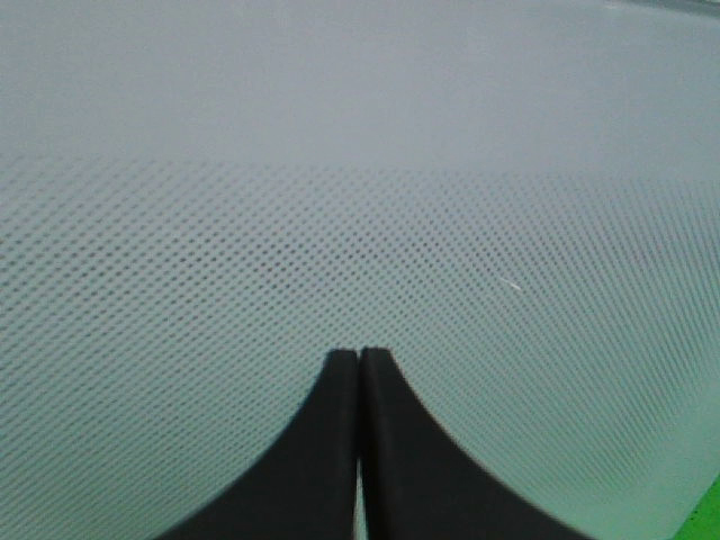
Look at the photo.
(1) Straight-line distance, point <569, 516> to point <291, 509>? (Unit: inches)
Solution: 11 in.
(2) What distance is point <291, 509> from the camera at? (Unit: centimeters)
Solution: 6 cm.
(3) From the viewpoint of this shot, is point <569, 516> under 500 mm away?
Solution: Yes.
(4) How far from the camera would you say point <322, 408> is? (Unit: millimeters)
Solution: 91 mm.
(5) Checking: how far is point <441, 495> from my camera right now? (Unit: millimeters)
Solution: 67 mm.
